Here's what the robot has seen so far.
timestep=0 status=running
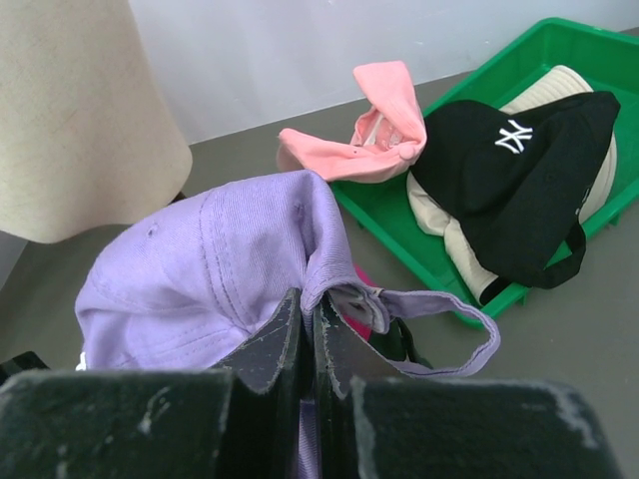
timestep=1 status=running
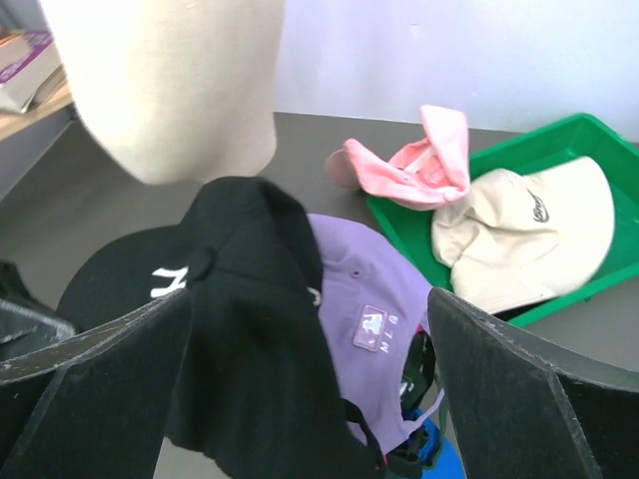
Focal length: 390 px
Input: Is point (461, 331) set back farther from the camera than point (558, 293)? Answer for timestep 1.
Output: No.
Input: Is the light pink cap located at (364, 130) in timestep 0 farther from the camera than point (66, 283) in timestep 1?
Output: No.
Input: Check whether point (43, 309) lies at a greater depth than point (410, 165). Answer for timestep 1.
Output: No.
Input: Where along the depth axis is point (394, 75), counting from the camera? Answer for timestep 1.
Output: 0.648 meters.
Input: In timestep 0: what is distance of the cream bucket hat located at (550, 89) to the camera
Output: 0.453 meters.
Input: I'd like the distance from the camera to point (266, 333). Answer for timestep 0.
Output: 0.098 meters.
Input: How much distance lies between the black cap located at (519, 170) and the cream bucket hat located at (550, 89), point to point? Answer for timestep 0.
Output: 0.180 meters.
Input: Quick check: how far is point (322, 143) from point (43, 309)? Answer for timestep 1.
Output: 0.520 meters.
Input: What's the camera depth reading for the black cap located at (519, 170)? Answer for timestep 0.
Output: 0.349 meters.
